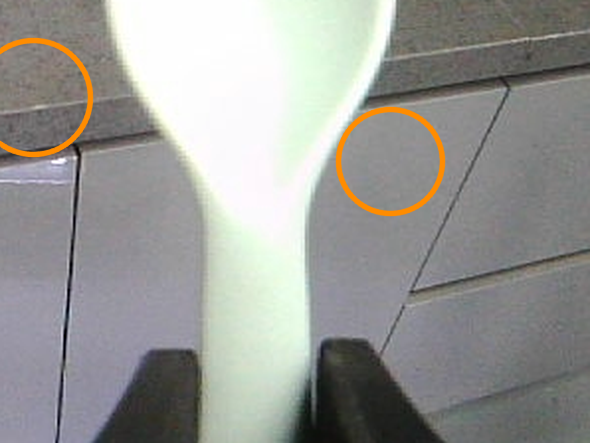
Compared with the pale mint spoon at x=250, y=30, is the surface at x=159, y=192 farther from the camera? Yes.
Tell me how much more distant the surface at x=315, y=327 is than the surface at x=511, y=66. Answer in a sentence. In this image, the surface at x=315, y=327 is behind the surface at x=511, y=66 by roughly 231 millimeters.
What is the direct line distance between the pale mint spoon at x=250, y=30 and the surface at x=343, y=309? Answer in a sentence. The distance of the pale mint spoon at x=250, y=30 from the surface at x=343, y=309 is about 933 millimeters.
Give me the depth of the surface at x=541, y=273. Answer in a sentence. The surface at x=541, y=273 lies at roughly 1188 millimeters from the camera.
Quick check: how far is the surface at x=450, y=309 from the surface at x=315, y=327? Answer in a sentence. From the surface at x=450, y=309 to the surface at x=315, y=327 it is 191 millimeters.
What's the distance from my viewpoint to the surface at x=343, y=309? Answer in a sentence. The camera sees the surface at x=343, y=309 at a depth of 1060 millimeters.
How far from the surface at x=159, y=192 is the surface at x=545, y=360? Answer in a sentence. Measured in 3D, the distance from the surface at x=545, y=360 to the surface at x=159, y=192 is 821 millimeters.
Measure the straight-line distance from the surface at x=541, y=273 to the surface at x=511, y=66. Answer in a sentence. The straight-line distance between the surface at x=541, y=273 and the surface at x=511, y=66 is 417 millimeters.
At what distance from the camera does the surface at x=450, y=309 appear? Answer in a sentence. Measured from the camera, the surface at x=450, y=309 is 1170 millimeters away.
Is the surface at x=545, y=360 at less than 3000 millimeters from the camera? Yes.
